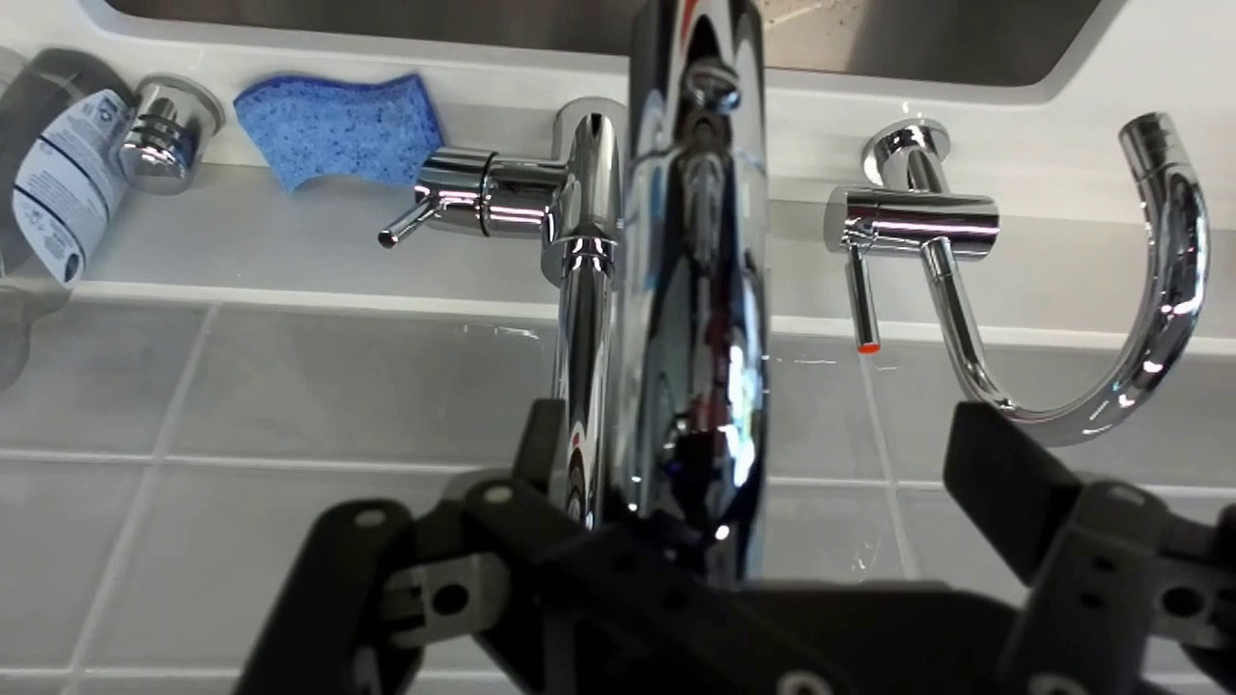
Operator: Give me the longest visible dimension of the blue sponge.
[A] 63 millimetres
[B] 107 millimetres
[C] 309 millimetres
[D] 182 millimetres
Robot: [B]
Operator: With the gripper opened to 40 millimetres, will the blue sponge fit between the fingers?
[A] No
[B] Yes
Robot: [A]
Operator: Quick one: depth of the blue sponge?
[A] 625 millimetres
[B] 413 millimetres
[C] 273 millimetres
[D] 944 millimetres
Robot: [B]
